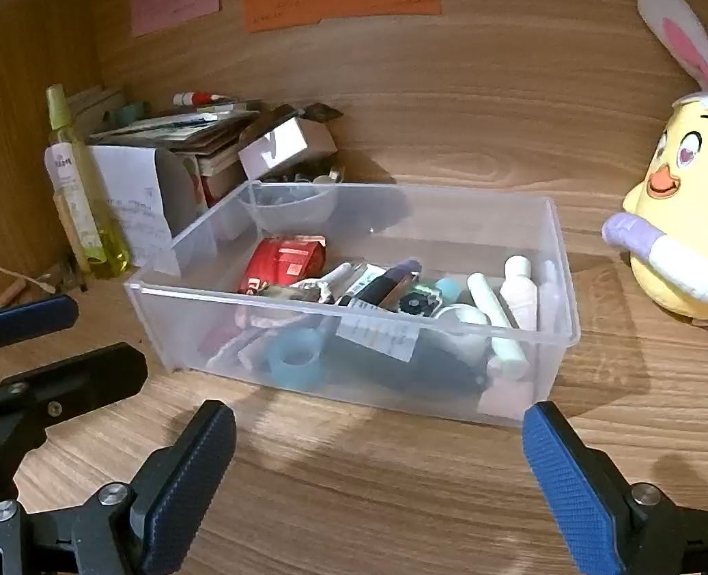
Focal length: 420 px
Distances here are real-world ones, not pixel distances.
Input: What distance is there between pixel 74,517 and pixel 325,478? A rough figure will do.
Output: 0.16 metres
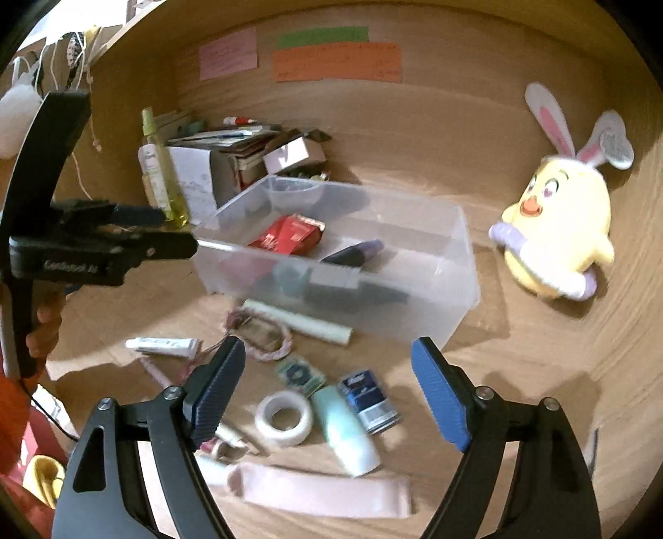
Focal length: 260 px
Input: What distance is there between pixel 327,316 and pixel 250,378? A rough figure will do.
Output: 0.09 metres
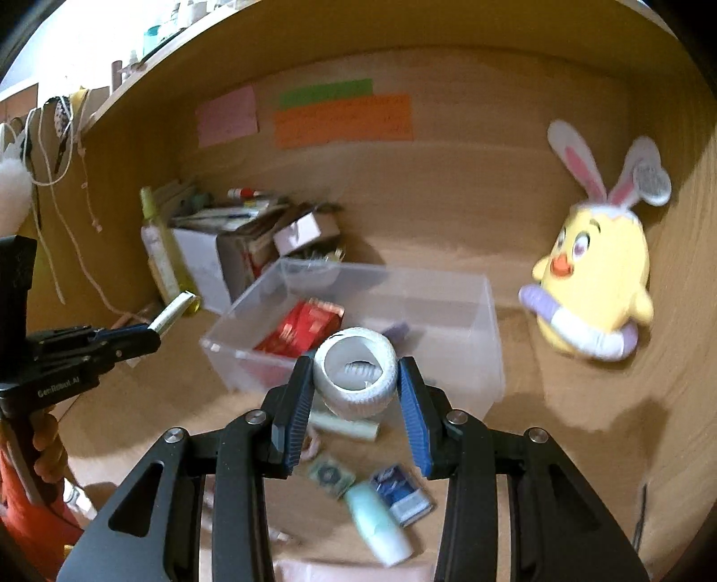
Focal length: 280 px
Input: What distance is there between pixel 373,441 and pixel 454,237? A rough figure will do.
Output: 0.29 metres
